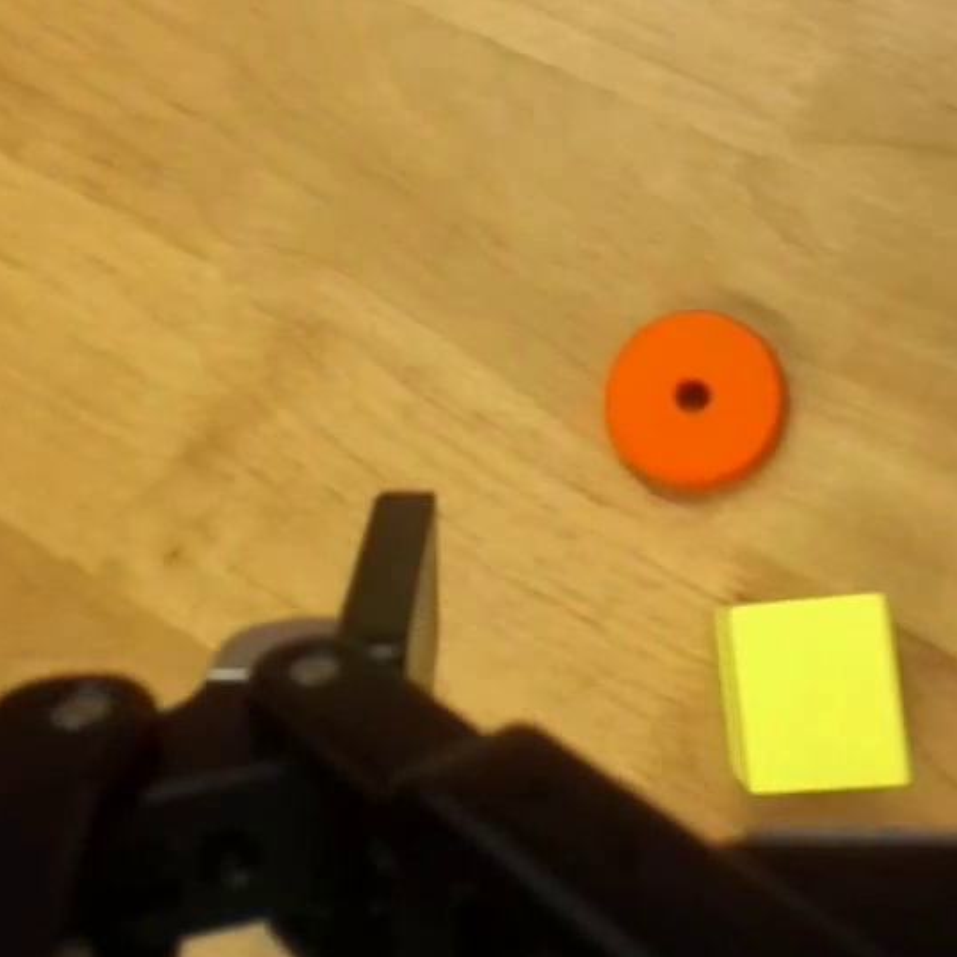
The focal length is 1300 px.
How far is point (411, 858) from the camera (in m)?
0.09
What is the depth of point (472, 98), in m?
0.30
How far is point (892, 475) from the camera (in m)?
0.27
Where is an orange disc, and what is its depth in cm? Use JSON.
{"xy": [696, 386], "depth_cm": 27.2}
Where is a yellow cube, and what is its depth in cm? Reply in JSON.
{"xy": [806, 650], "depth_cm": 23.9}
